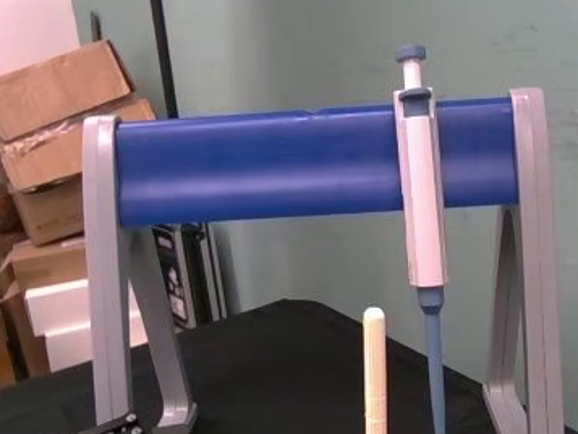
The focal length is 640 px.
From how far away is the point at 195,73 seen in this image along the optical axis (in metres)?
1.627

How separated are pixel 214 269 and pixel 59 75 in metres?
0.635

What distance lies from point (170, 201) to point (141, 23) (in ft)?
5.263

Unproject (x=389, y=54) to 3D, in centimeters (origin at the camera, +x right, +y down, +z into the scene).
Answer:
(15.7, -25.3, 99.0)

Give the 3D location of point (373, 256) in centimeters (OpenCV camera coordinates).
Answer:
(15.4, 7.3, 115.6)

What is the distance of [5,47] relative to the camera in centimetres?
234.8

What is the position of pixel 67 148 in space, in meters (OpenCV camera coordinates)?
(-0.553, -0.172, 1.646)

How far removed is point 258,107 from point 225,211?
3.262 feet

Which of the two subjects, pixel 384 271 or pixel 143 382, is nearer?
pixel 143 382

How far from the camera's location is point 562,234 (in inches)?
30.86

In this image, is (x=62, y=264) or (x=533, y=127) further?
(x=62, y=264)

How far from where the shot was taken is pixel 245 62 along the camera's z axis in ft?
4.560

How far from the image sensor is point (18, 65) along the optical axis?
237.9cm

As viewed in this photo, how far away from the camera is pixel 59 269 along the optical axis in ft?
5.431

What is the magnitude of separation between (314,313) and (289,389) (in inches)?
6.85

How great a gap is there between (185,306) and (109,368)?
129.9 centimetres

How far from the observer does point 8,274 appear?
1706 mm

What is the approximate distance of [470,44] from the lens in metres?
0.847

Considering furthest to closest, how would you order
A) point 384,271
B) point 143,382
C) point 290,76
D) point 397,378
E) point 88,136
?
point 290,76, point 384,271, point 143,382, point 397,378, point 88,136

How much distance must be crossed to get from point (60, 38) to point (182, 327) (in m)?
1.304

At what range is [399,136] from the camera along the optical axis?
38.5 centimetres

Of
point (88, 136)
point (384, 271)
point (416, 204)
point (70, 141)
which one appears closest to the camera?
point (416, 204)
